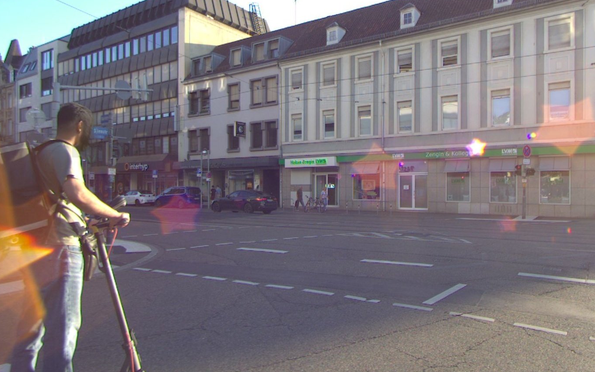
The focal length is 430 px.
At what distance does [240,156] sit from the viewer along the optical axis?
34453mm

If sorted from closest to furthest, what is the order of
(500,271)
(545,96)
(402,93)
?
(500,271)
(545,96)
(402,93)

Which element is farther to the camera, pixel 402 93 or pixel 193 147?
pixel 193 147

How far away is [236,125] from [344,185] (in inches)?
425

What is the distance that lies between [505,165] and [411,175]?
588 centimetres

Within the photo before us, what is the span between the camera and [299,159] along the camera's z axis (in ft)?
105

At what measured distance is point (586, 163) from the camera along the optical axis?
73.3 feet

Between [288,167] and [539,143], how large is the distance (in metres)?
17.2

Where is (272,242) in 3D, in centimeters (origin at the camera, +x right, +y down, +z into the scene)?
(-64, 141, 1126)

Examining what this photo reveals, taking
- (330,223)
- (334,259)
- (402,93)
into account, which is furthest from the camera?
(402,93)

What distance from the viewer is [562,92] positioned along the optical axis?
23.3 metres

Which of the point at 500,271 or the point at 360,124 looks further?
the point at 360,124

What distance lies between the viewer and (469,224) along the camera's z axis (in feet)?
52.6

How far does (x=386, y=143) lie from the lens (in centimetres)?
2874

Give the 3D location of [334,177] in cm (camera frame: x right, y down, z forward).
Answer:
(282, -64, 3328)

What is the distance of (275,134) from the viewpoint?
3423 cm

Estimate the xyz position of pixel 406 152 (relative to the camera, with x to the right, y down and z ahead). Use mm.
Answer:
(6967, -2067, 27515)

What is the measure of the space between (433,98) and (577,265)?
67.4ft

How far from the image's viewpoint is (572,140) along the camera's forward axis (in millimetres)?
22344

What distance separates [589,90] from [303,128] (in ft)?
59.2

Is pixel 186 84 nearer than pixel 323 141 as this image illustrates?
No

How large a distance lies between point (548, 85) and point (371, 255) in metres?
20.1

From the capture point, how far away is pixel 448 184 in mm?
26505
